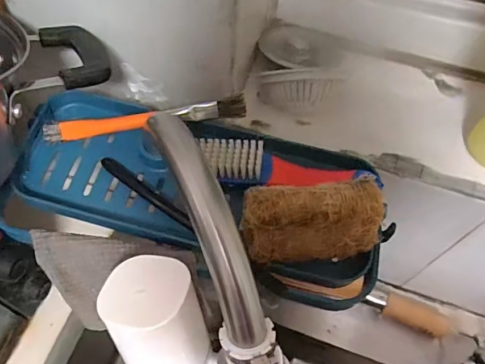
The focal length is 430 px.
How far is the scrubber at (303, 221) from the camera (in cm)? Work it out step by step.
Edges: (240, 228), (385, 216)
True size ~ 9.7 cm
Size in pixels = sqrt((385 - 240)**2 + (228 - 216)**2) = 145 px
Distance from the camera = focal length * true size / size in pixels = 430 * 9.7 / 145 = 28.8 cm
